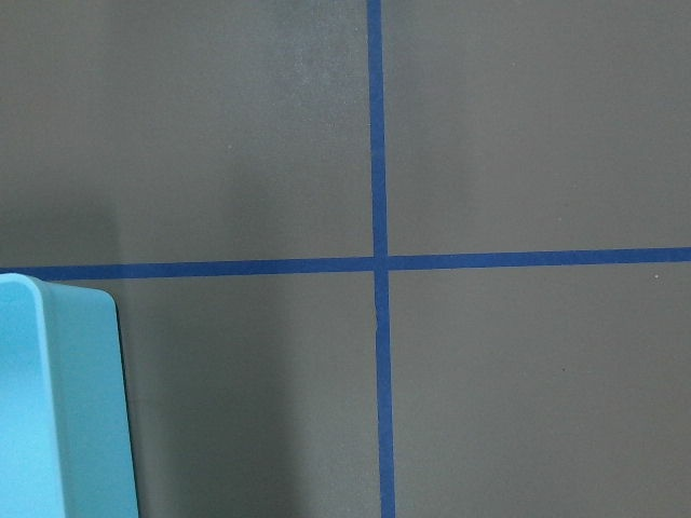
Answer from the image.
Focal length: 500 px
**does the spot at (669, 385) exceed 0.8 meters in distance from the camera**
nope

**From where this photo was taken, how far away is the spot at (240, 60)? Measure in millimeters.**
approx. 348 millimeters

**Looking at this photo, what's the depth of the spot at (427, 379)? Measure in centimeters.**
approx. 34.5 centimeters

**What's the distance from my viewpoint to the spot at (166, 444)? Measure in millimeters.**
approx. 344 millimeters

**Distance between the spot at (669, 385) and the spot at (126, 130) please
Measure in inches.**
approx. 16.4 inches

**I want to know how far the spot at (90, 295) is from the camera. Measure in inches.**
approx. 12.0 inches

